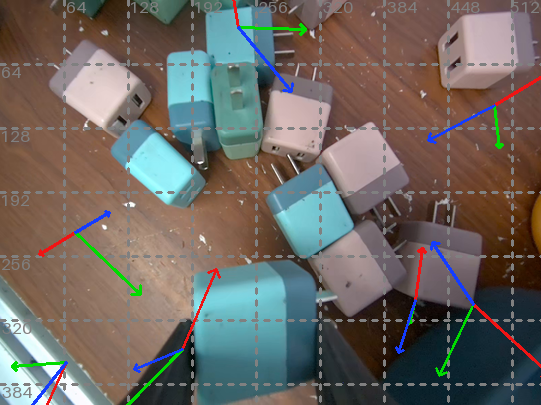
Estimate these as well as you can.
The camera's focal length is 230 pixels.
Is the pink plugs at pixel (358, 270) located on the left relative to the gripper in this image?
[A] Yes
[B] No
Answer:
B
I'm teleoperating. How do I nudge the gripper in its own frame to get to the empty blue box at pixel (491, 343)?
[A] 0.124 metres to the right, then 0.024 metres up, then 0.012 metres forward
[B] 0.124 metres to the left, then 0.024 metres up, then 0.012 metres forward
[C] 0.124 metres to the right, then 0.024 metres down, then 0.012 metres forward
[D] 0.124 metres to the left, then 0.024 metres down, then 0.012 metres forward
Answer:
C
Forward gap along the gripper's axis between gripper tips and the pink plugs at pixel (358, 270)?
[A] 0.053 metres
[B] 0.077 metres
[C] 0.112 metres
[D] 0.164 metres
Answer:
A
